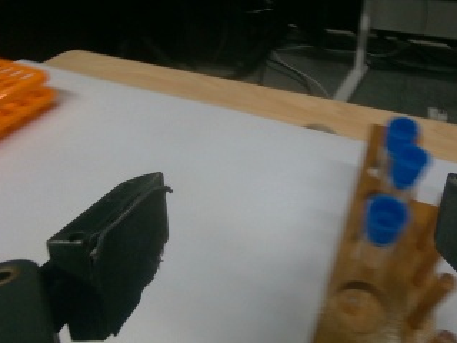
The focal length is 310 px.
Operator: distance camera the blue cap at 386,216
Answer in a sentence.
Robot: The blue cap at 386,216 has a depth from the camera of 5.0 in.
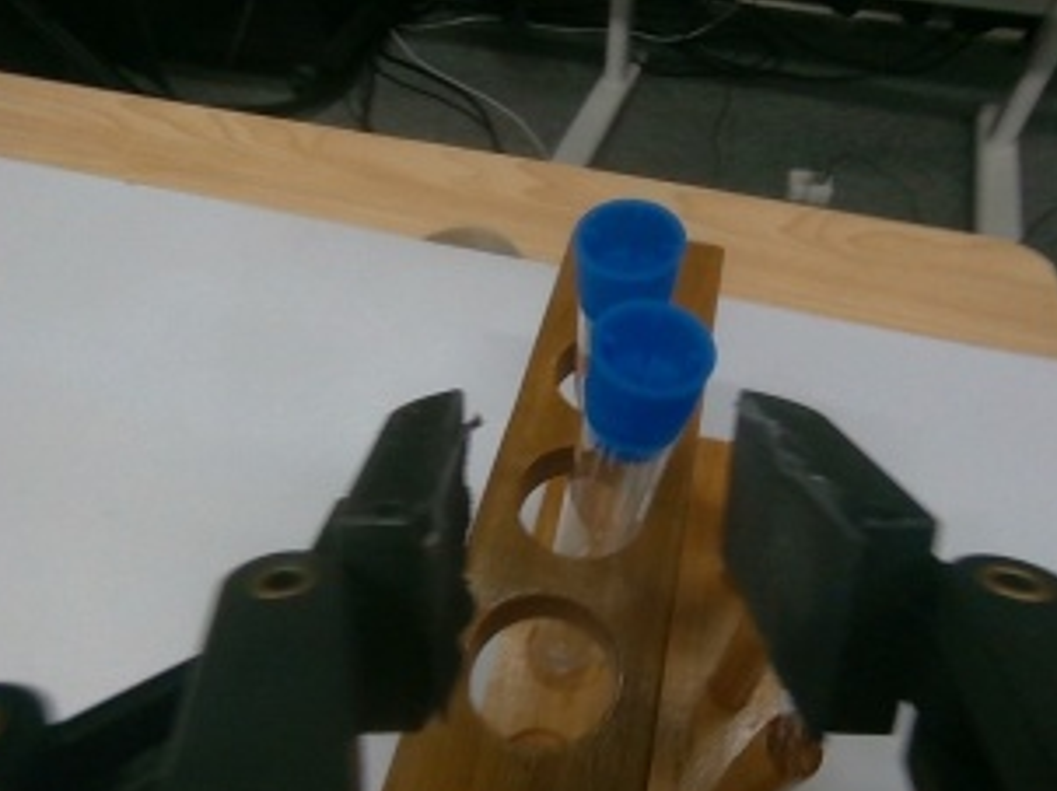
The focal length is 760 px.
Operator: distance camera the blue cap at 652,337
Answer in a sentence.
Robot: The blue cap at 652,337 has a depth from the camera of 3.9 in.
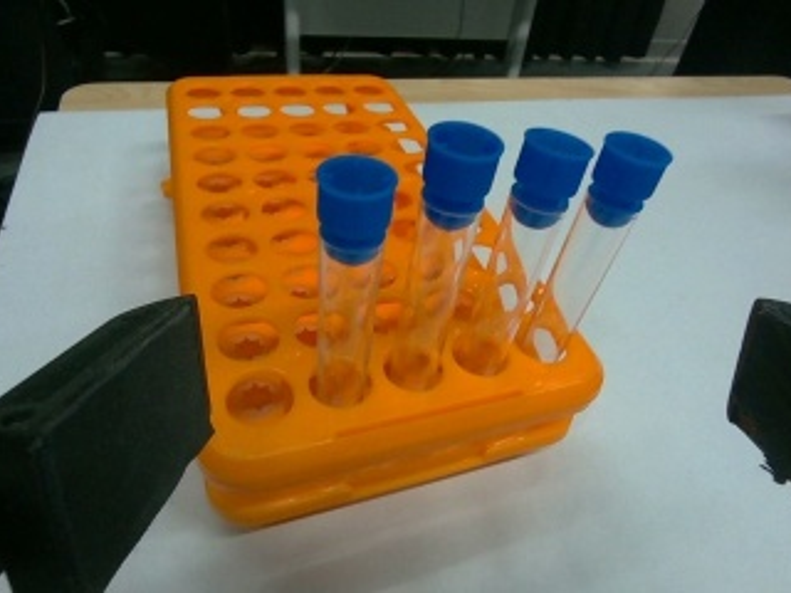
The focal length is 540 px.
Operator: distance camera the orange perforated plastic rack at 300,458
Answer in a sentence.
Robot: The orange perforated plastic rack at 300,458 has a depth from the camera of 5.5 in.
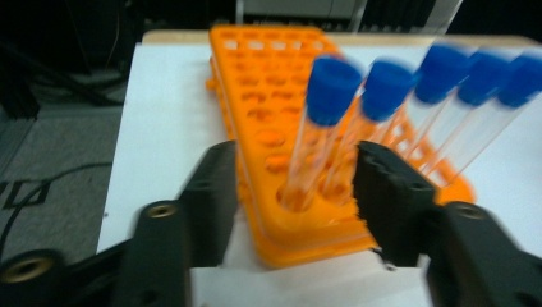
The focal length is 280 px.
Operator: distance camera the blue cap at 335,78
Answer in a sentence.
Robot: The blue cap at 335,78 has a depth from the camera of 3.3 in.
